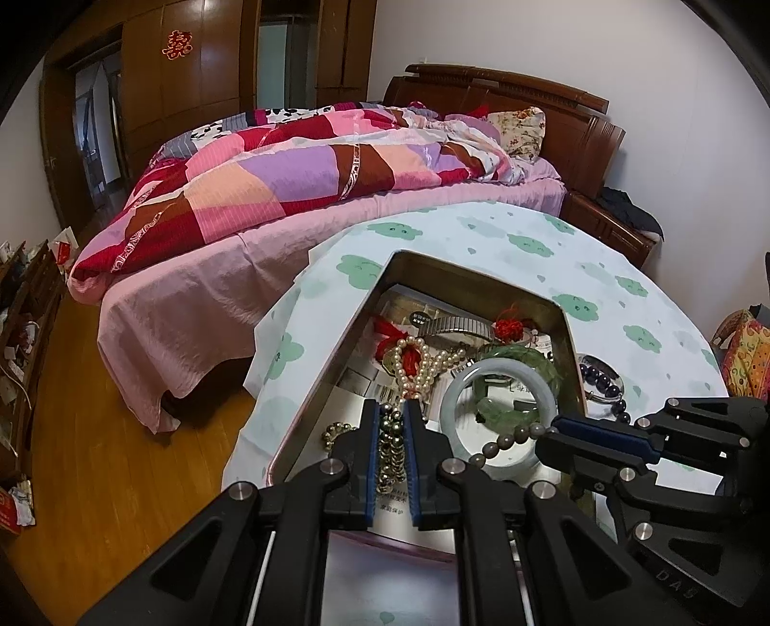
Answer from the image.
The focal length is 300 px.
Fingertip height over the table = 4.7 cm
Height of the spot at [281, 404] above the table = 0.0 cm
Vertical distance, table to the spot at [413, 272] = 2.5 cm
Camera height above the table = 16.7 cm
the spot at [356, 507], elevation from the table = 8.7 cm
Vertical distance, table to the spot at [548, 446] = 6.0 cm
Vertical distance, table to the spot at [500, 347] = 2.2 cm
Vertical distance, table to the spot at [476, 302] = 1.5 cm
